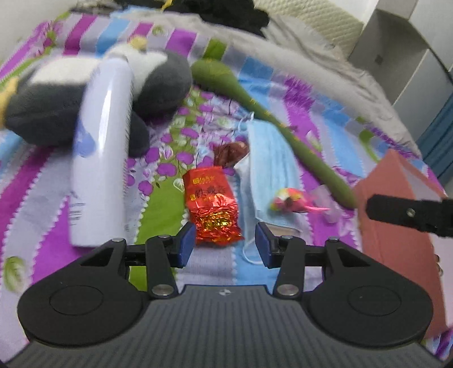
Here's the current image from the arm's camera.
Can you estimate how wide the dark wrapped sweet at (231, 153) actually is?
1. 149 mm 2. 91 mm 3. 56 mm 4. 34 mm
4. 34 mm
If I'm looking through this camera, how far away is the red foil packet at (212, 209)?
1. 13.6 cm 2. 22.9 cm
2. 22.9 cm
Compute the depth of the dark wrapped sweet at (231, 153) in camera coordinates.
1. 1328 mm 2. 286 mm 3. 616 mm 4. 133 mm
2. 286 mm
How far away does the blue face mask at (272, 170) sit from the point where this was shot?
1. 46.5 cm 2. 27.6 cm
2. 27.6 cm
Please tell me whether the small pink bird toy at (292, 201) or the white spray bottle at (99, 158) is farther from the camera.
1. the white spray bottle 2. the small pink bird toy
2. the small pink bird toy
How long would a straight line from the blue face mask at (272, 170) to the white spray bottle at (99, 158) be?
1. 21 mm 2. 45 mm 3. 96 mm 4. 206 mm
4. 206 mm
